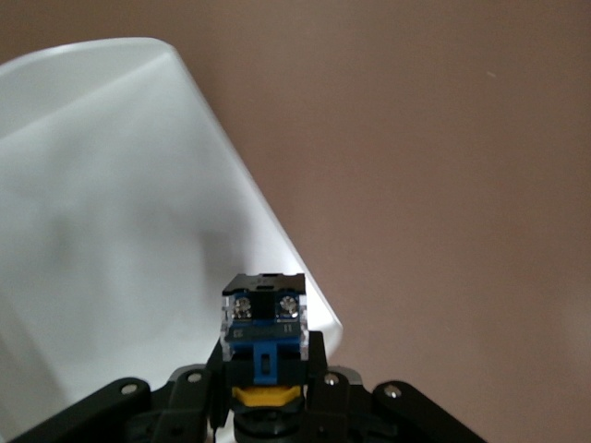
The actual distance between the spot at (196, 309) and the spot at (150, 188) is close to 4 inches.
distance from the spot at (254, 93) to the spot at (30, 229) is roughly 10 inches
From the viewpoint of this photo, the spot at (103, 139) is 10 inches away.
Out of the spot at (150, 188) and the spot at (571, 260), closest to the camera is the spot at (150, 188).
